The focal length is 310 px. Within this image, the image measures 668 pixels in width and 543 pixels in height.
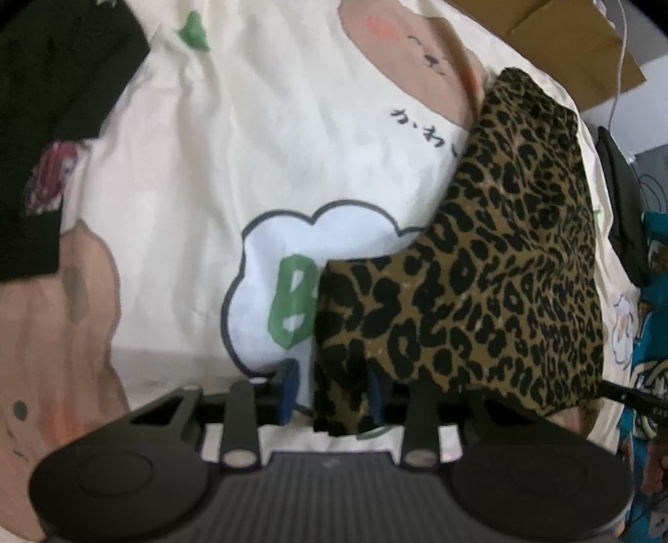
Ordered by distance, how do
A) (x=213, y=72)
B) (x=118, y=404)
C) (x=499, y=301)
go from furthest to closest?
(x=499, y=301) → (x=213, y=72) → (x=118, y=404)

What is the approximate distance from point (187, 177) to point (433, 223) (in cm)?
15.5

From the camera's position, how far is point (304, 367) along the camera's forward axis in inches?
6.37

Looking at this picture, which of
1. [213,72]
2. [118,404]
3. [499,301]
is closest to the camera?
[118,404]

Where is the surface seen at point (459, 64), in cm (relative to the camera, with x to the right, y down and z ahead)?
(13.9, -25.0, 24.5)

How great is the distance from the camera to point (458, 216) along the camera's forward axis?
0.647 ft

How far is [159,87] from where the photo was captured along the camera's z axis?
0.14m

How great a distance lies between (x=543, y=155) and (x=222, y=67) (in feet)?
1.05

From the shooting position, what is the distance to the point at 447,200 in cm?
20.2

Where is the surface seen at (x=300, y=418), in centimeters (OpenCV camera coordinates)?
(-1.7, 6.9, 16.1)

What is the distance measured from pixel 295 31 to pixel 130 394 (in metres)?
0.28

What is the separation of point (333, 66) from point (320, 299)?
0.600 ft

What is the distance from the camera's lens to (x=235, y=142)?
0.525 ft

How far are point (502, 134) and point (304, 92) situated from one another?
18.1 cm

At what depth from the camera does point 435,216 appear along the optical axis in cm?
20.0

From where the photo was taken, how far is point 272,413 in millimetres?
92

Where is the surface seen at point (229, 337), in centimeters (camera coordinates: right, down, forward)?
(-5.2, 2.2, 14.9)

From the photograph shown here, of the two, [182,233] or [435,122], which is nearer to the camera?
[182,233]

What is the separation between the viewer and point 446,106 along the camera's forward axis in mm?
232

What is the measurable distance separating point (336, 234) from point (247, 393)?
11.3cm

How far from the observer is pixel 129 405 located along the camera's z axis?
12.5 cm

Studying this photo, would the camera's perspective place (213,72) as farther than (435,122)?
No
